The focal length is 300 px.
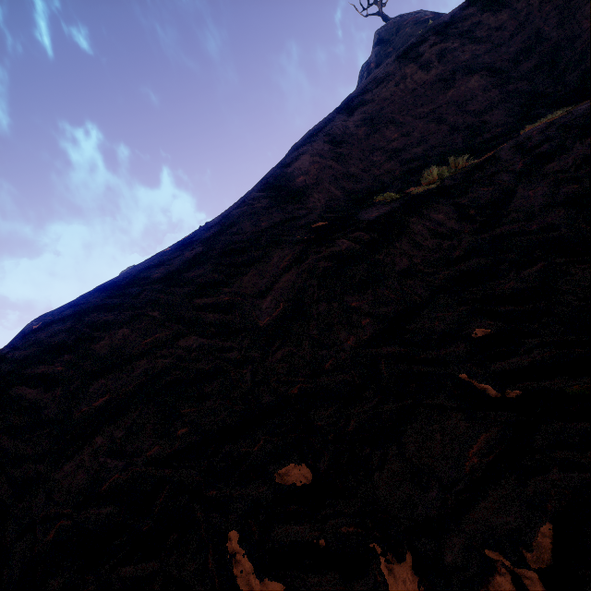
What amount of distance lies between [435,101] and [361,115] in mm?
2476

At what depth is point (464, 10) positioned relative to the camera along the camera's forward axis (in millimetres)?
11297

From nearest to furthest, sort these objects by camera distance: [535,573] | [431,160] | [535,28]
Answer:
[535,573], [431,160], [535,28]

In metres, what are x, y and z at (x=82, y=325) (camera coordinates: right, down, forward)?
(-4.23, 0.60, 5.88)

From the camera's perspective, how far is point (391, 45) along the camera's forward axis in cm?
1884

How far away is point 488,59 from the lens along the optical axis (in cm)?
1005

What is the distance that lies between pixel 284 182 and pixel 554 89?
8.43m

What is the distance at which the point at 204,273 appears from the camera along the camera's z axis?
6.69 metres

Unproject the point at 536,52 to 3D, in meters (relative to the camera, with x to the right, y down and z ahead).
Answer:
(7.71, -7.77, 9.44)

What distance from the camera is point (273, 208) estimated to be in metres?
8.70

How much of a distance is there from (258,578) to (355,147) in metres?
11.1

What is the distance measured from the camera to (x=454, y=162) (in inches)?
303

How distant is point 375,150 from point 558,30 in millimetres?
6405

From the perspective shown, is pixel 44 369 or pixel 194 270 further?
pixel 194 270

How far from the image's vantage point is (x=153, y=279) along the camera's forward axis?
6969mm

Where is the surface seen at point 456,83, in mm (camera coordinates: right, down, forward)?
(5457, -7177, 10008)

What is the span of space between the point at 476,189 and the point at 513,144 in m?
1.89

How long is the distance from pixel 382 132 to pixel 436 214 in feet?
19.8

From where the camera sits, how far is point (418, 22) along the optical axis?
18.1 metres

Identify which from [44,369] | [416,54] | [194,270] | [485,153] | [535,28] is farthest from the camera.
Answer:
[416,54]

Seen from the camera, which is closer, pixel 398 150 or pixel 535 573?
pixel 535 573

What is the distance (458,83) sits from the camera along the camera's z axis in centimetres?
998

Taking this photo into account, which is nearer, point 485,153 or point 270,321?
point 270,321
